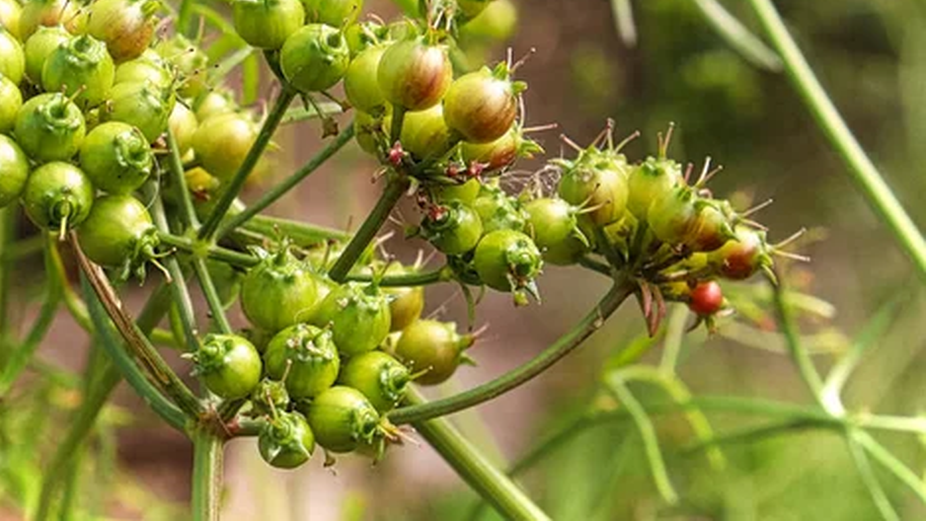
**Let me know the depth of the green stem at (522, 370).**
~11 centimeters.

**What distance separates pixel (589, 237) from the green stem at (522, 370)?**
~1 centimeter.

**Give me the depth of pixel (749, 255).**
~11 centimeters.

**Give me the range from the camera to pixel (131, 50).**
~11 centimeters.

